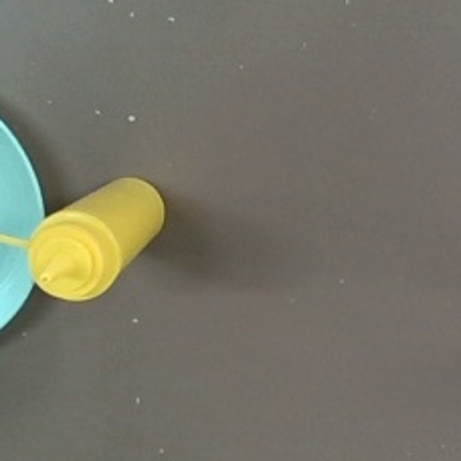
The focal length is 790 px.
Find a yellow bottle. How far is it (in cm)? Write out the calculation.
Position in the image: (85, 243)
Opposite edges: (64, 208), (126, 264)
Size in the image = sqrt((126 - 64)^2 + (264 - 208)^2) = 84 px
True size: about 4.2 cm
Distance = focal length * true size / size in the image = 790 * 4.2 / 84 = 39.5 cm
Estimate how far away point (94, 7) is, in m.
0.51
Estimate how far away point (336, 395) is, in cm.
57.0
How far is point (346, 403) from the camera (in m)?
0.57
